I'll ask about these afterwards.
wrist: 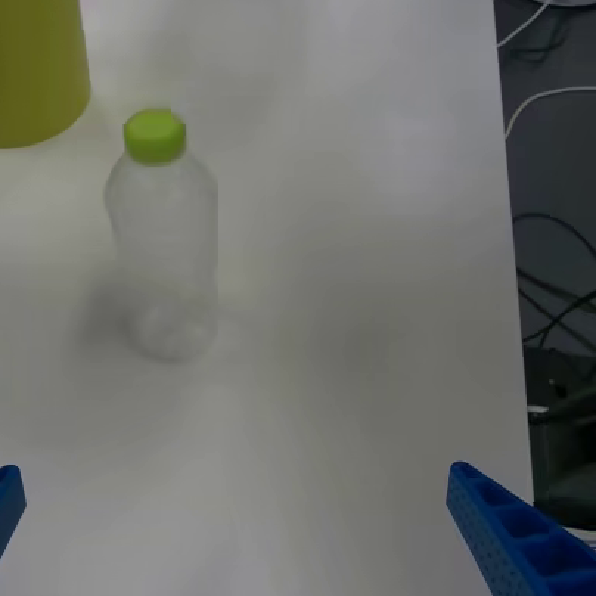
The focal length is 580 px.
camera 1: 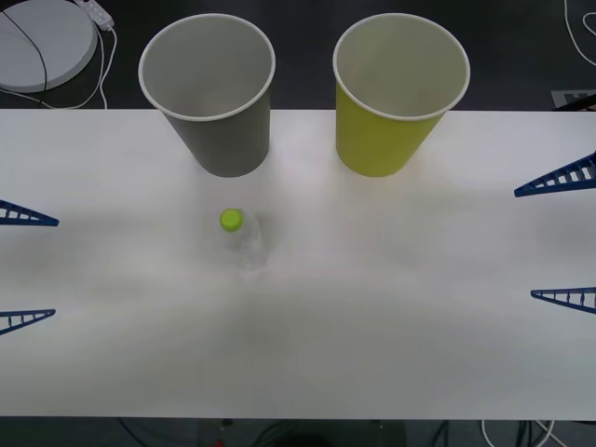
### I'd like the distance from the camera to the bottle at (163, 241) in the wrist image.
32.8 cm

